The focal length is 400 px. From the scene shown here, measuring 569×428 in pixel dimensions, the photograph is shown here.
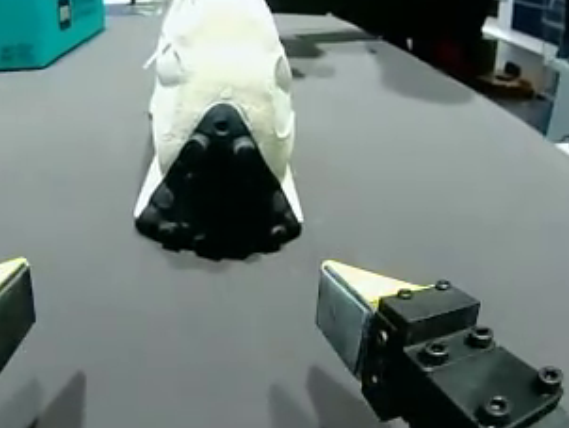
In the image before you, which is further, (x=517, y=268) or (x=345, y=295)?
(x=517, y=268)

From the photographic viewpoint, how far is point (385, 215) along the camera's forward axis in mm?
245

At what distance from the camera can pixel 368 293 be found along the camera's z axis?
0.093m

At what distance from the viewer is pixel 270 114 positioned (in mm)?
170

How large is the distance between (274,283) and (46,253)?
11.9 cm

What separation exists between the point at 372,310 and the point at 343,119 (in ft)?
1.011

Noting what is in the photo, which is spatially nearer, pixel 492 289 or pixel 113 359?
pixel 113 359

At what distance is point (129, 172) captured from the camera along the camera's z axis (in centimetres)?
26.3

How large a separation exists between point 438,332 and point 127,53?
24.52 inches

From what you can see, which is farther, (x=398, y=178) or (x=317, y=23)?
(x=317, y=23)

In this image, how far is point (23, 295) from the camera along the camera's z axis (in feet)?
0.316

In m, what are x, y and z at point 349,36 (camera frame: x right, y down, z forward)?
(0.150, -0.361, 0.777)

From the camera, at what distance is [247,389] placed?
0.142 m

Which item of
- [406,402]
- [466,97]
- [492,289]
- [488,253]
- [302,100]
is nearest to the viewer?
[406,402]

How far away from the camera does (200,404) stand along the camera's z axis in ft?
0.437

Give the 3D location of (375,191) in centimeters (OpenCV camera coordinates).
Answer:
(6.2, -1.3, 26.8)

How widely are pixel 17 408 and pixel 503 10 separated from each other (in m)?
6.483

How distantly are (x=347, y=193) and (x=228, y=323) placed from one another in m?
0.130

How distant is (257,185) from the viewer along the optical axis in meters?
0.181

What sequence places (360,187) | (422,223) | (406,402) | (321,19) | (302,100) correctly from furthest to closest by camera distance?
(321,19)
(302,100)
(360,187)
(422,223)
(406,402)

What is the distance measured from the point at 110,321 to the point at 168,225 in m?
0.059

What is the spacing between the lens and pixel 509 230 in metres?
0.235

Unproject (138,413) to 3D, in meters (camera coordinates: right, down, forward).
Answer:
(-0.046, 0.075, 0.125)
